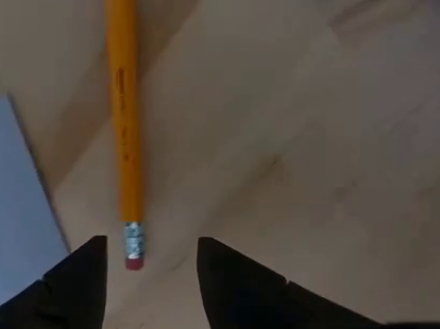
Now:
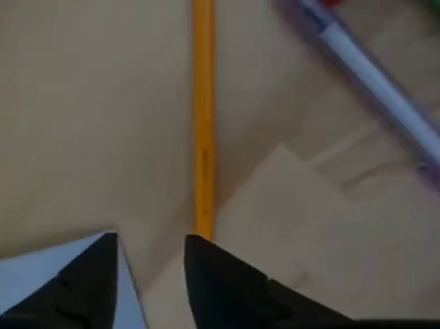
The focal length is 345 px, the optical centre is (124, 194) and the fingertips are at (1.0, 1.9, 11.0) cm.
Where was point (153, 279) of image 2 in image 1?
[66, 171]
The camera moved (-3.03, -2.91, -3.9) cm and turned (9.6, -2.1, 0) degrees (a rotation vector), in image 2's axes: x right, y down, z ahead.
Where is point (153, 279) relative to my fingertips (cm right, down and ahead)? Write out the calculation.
Match in image 1: (66, 171)
Lens distortion: small
Without the rotation = (66, 171) rotated by (-9.6, 2.1, 0) degrees = (79, 229)
Disparity in x = 79 - 153 = -74 px
Pixels from centre = 79 - 124 = -45 px
Depth = (focal length * move right - pixels from centre * move ahead) / disparity = (345 * (-3.03) - (-45) * (-3.9)) / (-74) = (-1045.35 - 175.5) / (-74) = -1220.85 / (-74) = 16.5 cm
Right of the camera = (x - centre x) * depth / focal length = (153 - 124) * 16.5 / 345 = 1.4 cm
Down from the camera = (y - centre y) * depth / focal length = (279 - 194) * 16.5 / 345 = 4.1 cm
From the fingertips = (right, down, depth) - fingertips = (1.4, 4.1, 16.5) - (1.0, 1.9, 11.0) = (0.4, 2.2, 5.5) cm
Between the fingers? no
